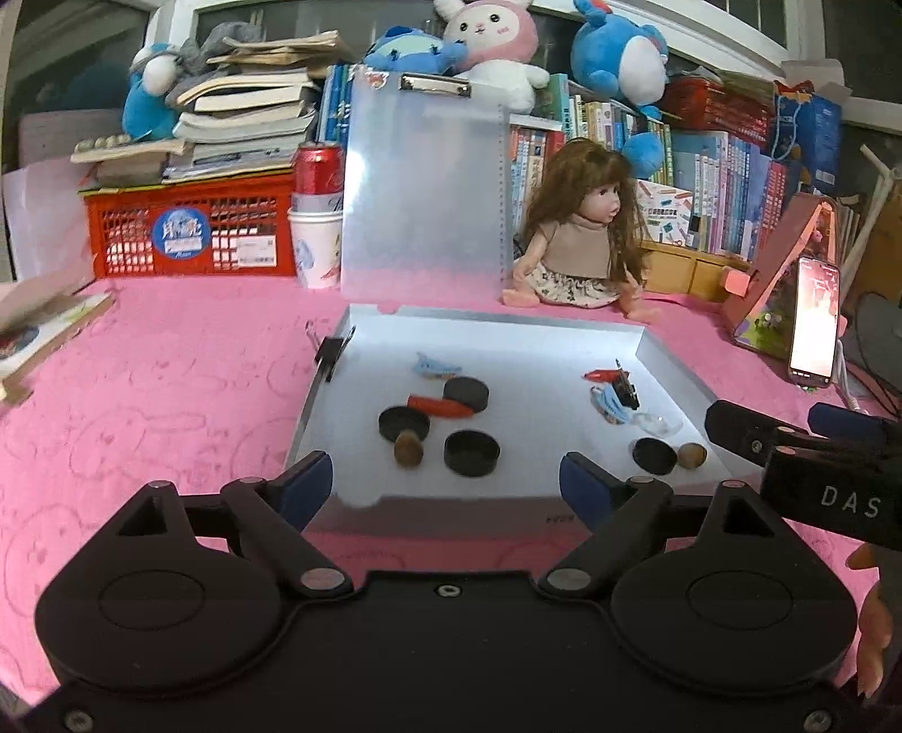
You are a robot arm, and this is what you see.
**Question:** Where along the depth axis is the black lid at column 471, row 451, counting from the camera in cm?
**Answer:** 24.8

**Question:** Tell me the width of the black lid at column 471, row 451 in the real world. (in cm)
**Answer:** 3.4

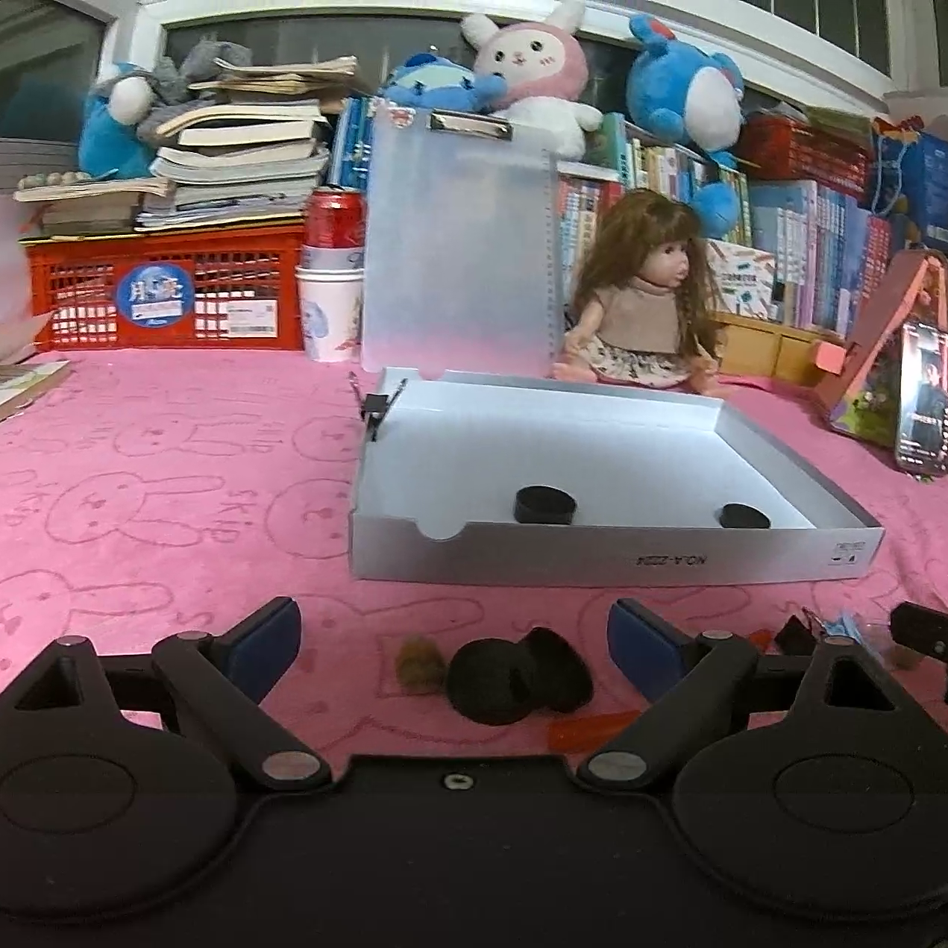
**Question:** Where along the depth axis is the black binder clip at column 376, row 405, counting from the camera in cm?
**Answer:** 34.5

